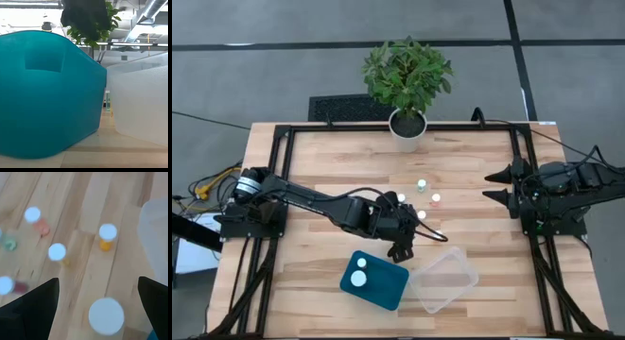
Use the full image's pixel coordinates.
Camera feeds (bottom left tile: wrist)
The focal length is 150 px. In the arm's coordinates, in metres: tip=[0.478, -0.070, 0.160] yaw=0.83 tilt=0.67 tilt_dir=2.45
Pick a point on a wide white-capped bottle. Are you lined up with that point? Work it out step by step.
Wide white-capped bottle: at (106, 315)
Spot straight below the gripper: (93, 298)
Error right in the image ≈ 0.014 m
Error up in the image ≈ -0.025 m
Image right, in the arm's axes = (cos(yaw), sin(yaw)) = (cos(0.83), sin(0.83)) = (0.675, 0.738)
Image up, in the arm's axes = (-sin(yaw), cos(yaw)) = (-0.738, 0.675)
Move = error right × image right + error up × image up = 0.014 × (0.675, 0.738) + (-0.025) × (-0.738, 0.675) = (0.028, -0.007) m
New position = tip + move = (0.478, -0.070) + (0.028, -0.007) = (0.506, -0.077) m
Length of the move = √(0.028² + (-0.007)²) = 0.029 m
Lined up (within 0.02 m)? 0.029 ≥ 0.02, so no
